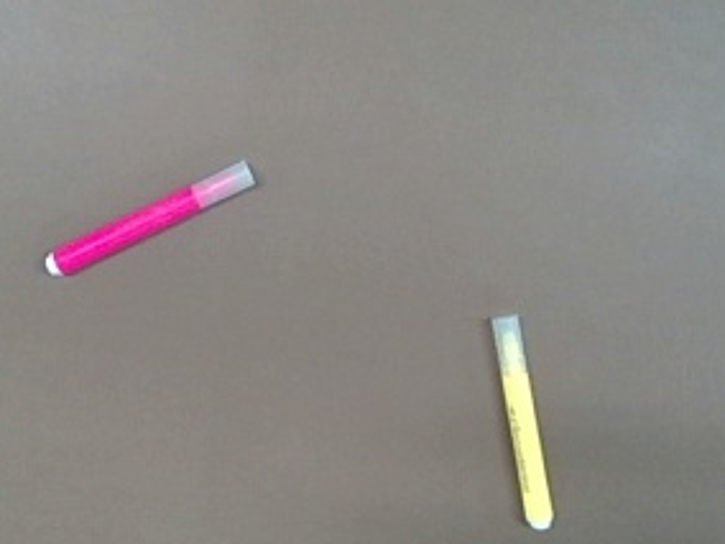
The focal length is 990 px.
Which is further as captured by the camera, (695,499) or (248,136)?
(695,499)

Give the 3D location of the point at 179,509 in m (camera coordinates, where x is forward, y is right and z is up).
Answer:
(0.602, -0.113, -0.146)

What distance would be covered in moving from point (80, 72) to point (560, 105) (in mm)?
284

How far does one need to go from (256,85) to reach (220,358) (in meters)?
0.165

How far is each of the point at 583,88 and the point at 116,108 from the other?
275mm

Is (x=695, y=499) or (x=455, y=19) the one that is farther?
(x=695, y=499)

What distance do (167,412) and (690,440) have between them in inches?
12.55

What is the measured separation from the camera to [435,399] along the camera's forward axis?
611mm

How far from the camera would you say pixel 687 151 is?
61.1 centimetres

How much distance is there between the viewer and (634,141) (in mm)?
607

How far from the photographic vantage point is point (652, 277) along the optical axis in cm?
61.7

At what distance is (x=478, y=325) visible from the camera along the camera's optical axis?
1.998 ft

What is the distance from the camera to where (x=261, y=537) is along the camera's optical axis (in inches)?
23.97

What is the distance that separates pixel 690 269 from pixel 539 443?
0.137 metres

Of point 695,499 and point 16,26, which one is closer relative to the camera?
point 16,26

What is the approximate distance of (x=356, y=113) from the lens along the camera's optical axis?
0.587 m

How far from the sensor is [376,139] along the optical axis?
1.936 ft

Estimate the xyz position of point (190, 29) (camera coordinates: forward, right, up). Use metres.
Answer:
(0.571, -0.102, 0.142)

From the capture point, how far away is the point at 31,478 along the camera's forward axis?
1.934ft

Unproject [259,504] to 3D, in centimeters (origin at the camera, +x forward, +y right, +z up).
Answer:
(60.6, -6.5, -14.3)

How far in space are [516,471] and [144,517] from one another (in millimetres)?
230
